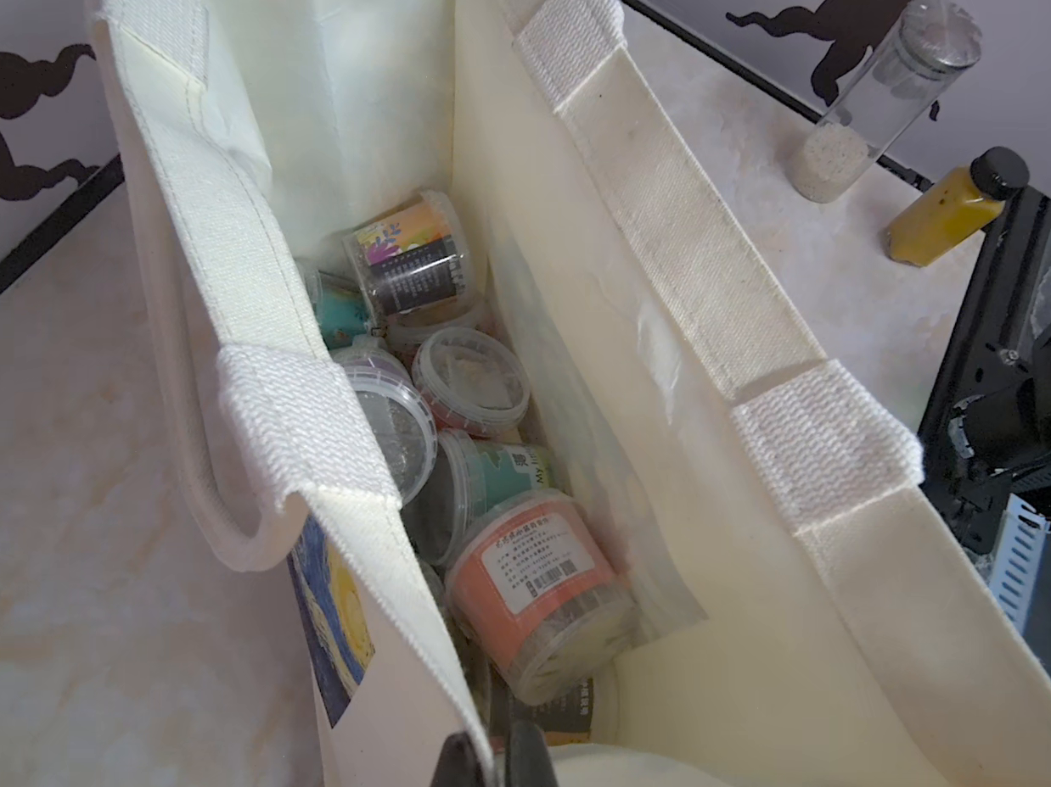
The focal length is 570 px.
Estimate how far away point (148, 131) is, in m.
0.151
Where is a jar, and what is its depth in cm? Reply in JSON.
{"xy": [926, 51], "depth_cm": 45.2}
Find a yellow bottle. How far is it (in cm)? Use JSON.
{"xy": [965, 199], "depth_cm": 50.8}
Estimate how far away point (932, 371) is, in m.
0.542
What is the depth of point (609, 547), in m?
0.288
